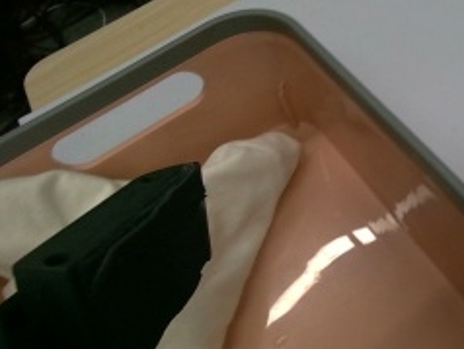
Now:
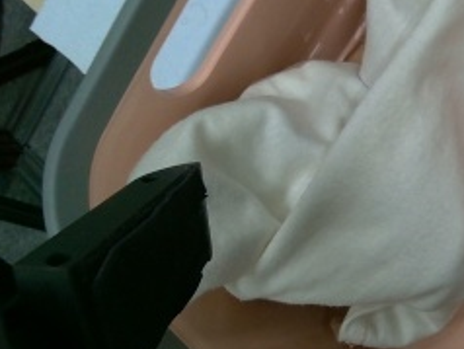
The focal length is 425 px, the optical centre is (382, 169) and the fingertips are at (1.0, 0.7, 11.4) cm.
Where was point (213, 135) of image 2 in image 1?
[60, 187]
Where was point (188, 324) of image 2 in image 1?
out of view
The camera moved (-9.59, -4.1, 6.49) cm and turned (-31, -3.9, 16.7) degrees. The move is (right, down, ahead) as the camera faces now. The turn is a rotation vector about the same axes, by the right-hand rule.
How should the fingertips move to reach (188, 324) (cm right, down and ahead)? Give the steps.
In image 1: out of view, so can't triangulate
Estimated depth ≈ 13.5 cm
Right of the camera = (x - centre x) * depth / focal length = (188 - 382) * 13.5 / 425 = -6.2 cm
Down from the camera = (y - centre y) * depth / focal length = (324 - 169) * 13.5 / 425 = 4.9 cm
From the fingertips = (right, down, depth) - fingertips = (-6.2, 4.9, 13.5) - (1.0, 0.7, 11.4) = (-7.2, 4.2, 2.1) cm
Between the fingers? no
